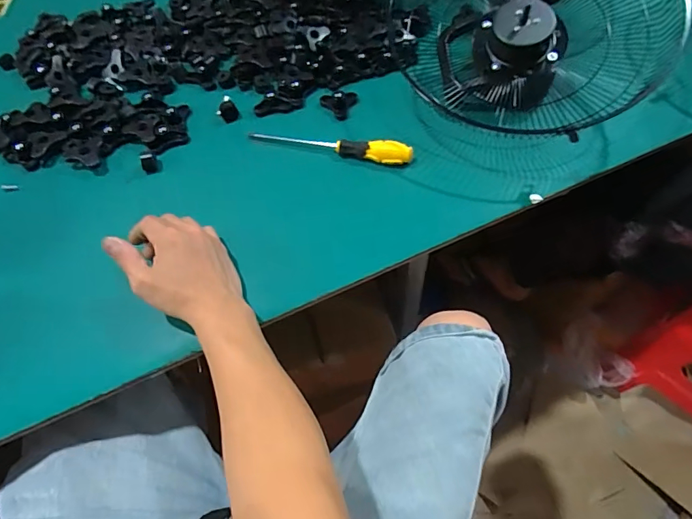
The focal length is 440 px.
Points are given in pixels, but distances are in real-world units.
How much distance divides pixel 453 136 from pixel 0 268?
0.60 metres

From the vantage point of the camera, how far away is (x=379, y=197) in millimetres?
578

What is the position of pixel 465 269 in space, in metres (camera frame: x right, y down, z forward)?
(0.290, 0.023, 1.053)

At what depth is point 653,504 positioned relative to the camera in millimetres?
916

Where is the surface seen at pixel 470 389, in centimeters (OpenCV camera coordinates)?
(13.0, 13.4, 45.5)

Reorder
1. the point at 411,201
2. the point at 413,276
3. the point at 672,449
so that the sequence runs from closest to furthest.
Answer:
the point at 411,201
the point at 413,276
the point at 672,449

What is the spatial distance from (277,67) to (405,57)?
0.20 meters

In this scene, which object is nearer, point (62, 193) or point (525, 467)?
point (62, 193)

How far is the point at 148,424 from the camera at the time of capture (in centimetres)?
51.2

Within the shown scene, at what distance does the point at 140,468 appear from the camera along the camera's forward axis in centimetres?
48.3

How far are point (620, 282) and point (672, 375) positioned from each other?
8.53 inches

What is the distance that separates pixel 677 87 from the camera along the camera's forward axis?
2.039 ft

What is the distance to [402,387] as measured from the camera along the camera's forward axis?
0.47 metres

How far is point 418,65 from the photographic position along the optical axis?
68.2 centimetres

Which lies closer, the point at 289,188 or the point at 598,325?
the point at 289,188

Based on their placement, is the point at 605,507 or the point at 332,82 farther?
the point at 605,507

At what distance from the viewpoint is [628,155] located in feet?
1.82

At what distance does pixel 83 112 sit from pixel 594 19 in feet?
2.62

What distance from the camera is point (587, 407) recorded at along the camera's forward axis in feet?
3.34

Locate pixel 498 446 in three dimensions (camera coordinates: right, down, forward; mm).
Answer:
(353, 430, 1011)

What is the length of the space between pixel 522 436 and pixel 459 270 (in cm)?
40.5

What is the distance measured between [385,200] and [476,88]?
20.1 cm

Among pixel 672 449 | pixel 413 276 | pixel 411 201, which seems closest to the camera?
pixel 411 201
